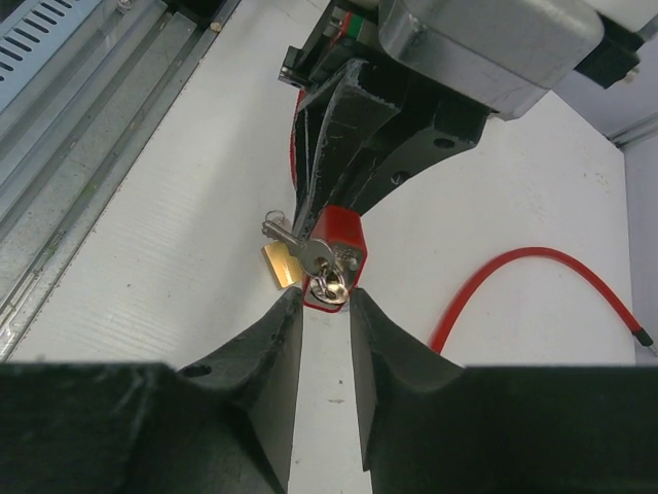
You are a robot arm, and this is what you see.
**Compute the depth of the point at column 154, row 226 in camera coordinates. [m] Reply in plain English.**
The camera depth at the point at column 154, row 226 is 0.313 metres.

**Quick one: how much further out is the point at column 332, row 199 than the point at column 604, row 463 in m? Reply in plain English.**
The depth gap between the point at column 604, row 463 and the farther point at column 332, row 199 is 0.162 metres.

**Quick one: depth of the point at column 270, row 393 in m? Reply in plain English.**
The point at column 270, row 393 has a depth from the camera of 0.067 metres.

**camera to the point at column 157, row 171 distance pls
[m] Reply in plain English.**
From where the picture was taken, the point at column 157, row 171 is about 0.326 metres away.

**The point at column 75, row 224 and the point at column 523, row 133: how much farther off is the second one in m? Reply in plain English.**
Compared with the point at column 75, row 224, the point at column 523, row 133 is farther from the lens by 0.319 metres.

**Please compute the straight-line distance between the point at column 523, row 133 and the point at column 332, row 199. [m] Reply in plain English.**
The vector from the point at column 523, row 133 to the point at column 332, row 199 has a length of 0.534 metres.

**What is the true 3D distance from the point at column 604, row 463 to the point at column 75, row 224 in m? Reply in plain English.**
The real-world distance between the point at column 604, row 463 and the point at column 75, row 224 is approximately 0.334 metres.

